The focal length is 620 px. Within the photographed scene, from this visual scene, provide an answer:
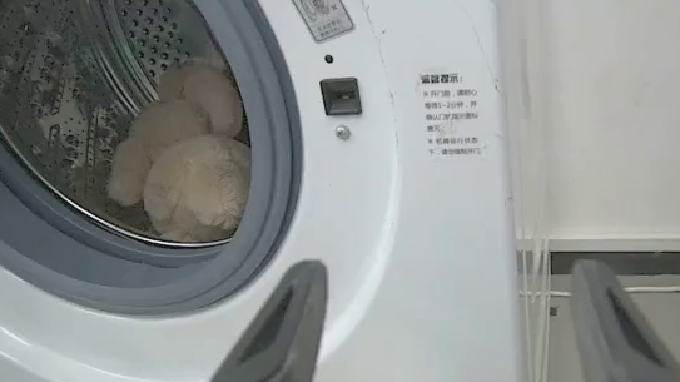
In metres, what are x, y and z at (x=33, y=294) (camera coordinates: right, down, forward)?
(-0.256, 0.088, 0.549)

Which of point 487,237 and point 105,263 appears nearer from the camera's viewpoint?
point 487,237

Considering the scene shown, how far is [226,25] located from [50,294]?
0.996ft

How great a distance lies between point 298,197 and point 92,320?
0.787 feet

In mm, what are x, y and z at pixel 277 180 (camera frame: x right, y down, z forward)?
(-40, -6, 413)

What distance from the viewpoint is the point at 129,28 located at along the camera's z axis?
789 millimetres

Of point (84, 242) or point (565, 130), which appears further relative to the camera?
point (565, 130)

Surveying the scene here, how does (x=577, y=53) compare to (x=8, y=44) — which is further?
(x=577, y=53)

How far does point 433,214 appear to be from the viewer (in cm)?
36.3

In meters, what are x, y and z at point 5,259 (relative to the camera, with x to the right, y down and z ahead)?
(-0.272, 0.058, 0.539)

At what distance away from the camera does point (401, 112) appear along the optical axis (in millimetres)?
342

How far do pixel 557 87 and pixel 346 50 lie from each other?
555 mm

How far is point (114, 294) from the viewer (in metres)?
0.515

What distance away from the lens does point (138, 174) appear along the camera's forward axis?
73.2 centimetres

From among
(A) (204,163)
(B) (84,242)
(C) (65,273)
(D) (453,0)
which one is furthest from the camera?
(A) (204,163)

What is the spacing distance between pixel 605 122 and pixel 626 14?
14.5cm

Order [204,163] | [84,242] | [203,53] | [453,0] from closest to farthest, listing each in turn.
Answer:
[453,0]
[84,242]
[204,163]
[203,53]

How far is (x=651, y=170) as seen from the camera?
0.829 meters

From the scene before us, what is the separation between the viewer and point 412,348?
415 millimetres

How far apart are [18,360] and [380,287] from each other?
0.361m

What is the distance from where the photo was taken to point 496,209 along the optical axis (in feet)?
1.141

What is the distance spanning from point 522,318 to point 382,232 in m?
0.108

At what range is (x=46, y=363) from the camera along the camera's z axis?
56.8 cm
